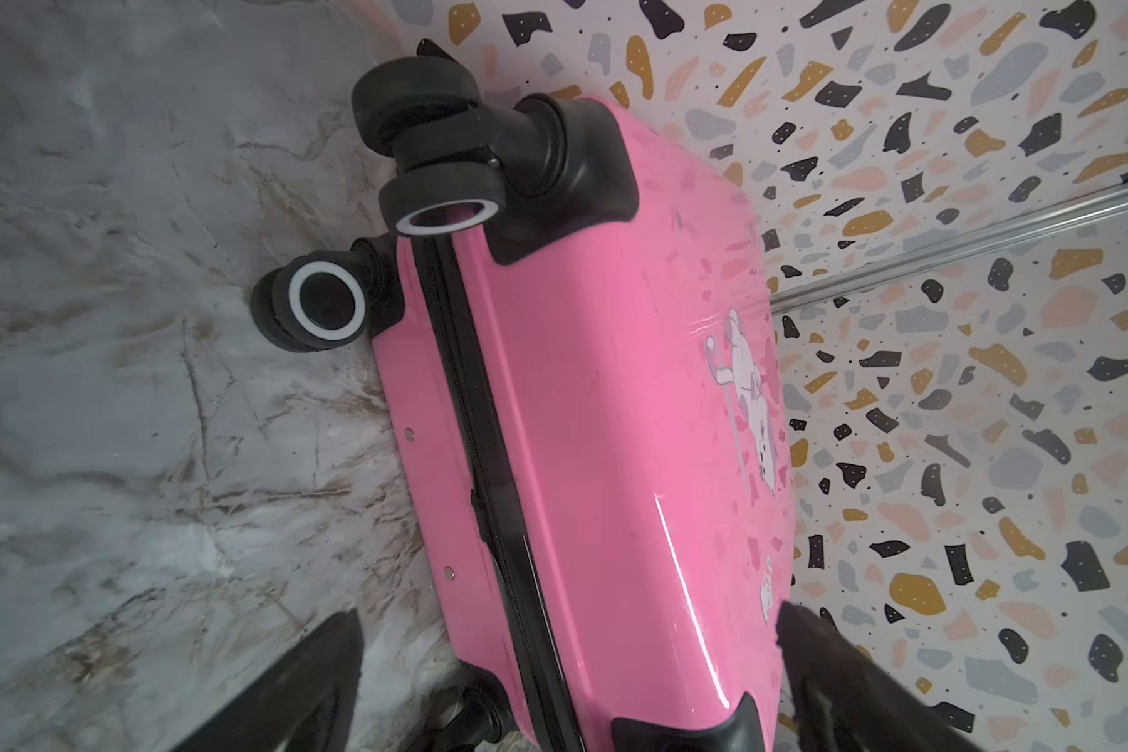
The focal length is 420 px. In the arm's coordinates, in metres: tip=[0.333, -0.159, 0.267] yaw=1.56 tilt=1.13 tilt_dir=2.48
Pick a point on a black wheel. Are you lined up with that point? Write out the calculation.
Black wheel: at (410, 92)
Where the gripper would land if it went straight down: (229, 581)
Error right in the picture ≈ -0.030 m (measured parallel to the ground, though from here the point appears right of the landing spot)
Error up in the picture ≈ 0.170 m
Picture right, in the arm's axes = (cos(yaw), sin(yaw)) = (cos(1.56), sin(1.56)) = (0.011, 1.000)
Picture up, in the arm's axes = (-sin(yaw), cos(yaw)) = (-1.000, 0.011)
Move = error right × picture right + error up × picture up = -0.030 × (0.011, 1.000) + 0.170 × (-1.000, 0.011) = (-0.170, -0.028) m
New position = tip + move = (0.333, -0.159) + (-0.170, -0.028) = (0.163, -0.187) m
Length of the move = √((-0.170)² + (-0.028)²) = 0.172 m
Lined up (within 0.02 m)? 0.172 ≥ 0.02, so no
